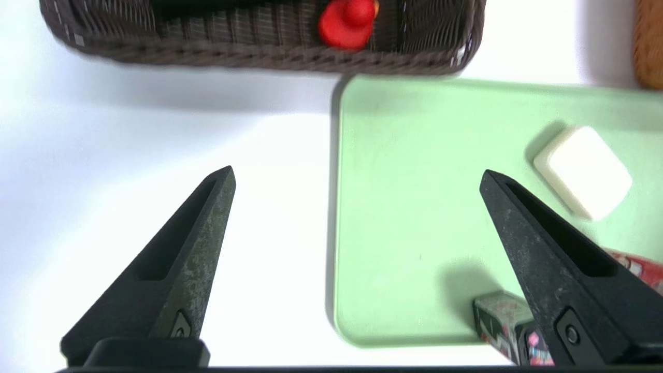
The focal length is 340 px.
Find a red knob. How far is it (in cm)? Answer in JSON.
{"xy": [345, 24], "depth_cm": 28.9}
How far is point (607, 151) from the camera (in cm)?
33.0
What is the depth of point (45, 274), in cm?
30.0
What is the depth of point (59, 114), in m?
0.303
